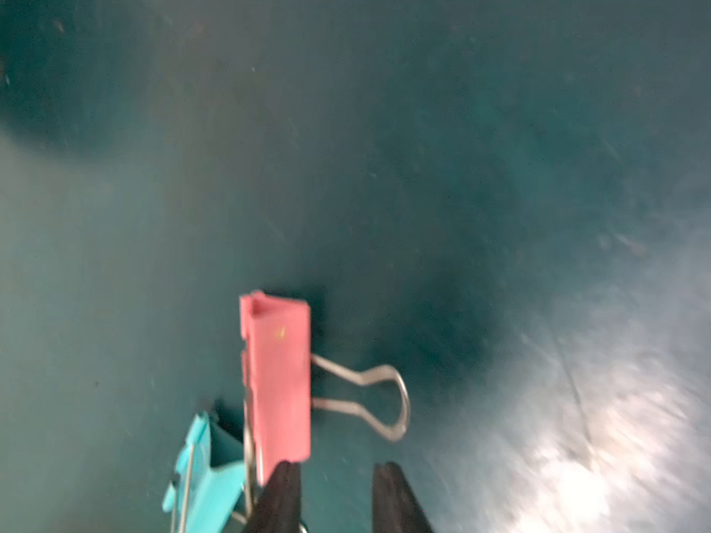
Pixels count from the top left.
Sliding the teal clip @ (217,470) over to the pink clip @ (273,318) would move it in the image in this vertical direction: up.
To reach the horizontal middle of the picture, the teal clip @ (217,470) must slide right.
